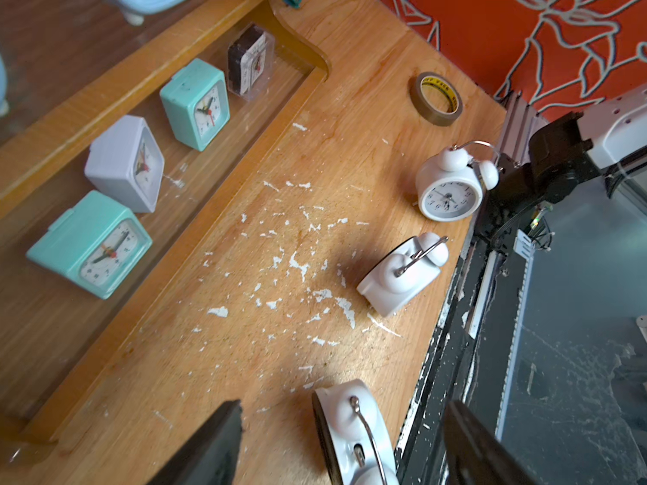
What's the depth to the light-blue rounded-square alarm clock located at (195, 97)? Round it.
About 11 in

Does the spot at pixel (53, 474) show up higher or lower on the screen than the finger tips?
Lower

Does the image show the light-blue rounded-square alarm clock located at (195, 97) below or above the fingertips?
Above

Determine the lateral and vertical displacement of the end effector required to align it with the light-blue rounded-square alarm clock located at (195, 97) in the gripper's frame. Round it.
Left by 5 in and up by 3 in

